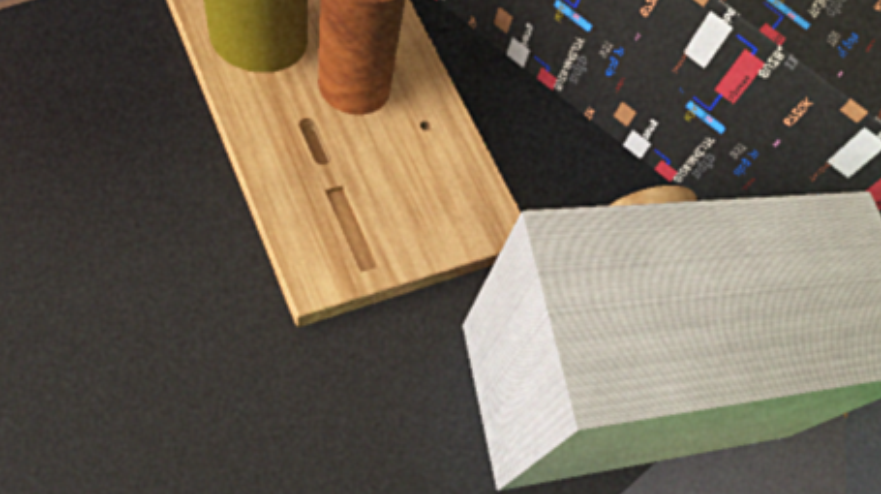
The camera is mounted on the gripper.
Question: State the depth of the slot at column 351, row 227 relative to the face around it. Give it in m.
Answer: 0.003

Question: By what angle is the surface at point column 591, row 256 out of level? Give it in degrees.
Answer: 0

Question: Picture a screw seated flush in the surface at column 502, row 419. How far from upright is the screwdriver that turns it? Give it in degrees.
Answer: 90

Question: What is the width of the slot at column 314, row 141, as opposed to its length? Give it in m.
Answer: 0.006

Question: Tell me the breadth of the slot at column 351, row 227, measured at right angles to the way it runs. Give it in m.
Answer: 0.007

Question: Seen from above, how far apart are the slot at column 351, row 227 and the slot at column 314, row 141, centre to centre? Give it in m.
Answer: 0.035

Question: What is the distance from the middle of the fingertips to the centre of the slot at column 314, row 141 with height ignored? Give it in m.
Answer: 0.150

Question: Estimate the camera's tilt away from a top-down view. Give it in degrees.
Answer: 31

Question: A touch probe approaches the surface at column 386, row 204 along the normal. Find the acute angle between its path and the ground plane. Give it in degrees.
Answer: 90

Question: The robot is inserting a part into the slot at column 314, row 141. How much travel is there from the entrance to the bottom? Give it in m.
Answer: 0.006

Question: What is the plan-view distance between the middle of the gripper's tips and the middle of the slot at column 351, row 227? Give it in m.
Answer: 0.114

